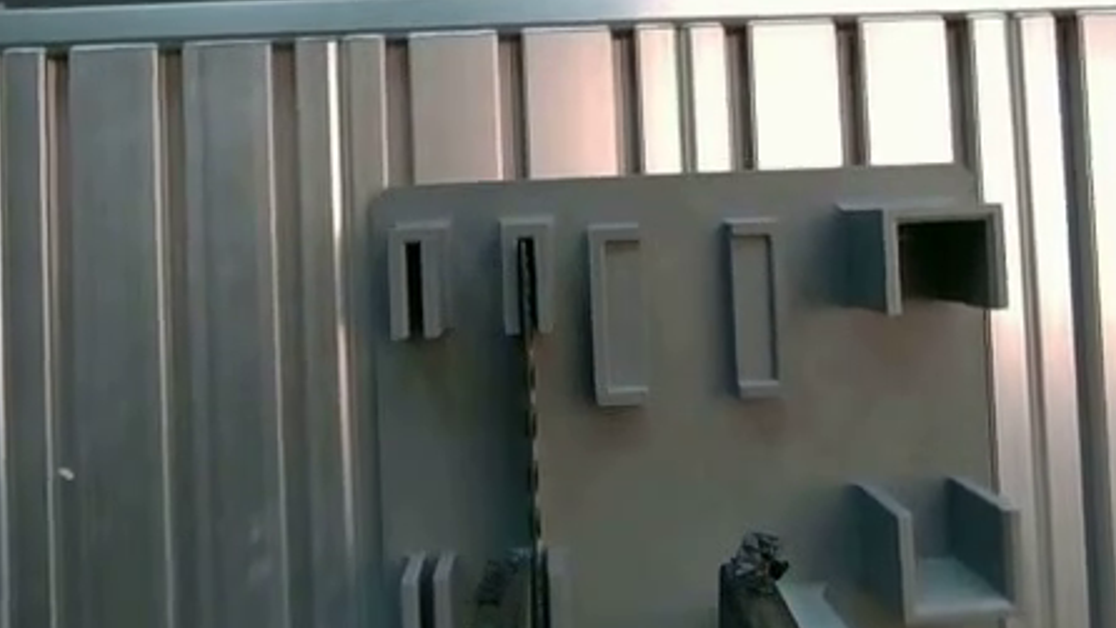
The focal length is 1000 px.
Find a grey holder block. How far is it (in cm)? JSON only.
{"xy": [927, 586], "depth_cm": 31.3}
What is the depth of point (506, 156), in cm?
34.7
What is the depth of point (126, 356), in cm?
34.0
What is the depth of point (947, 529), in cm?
33.4
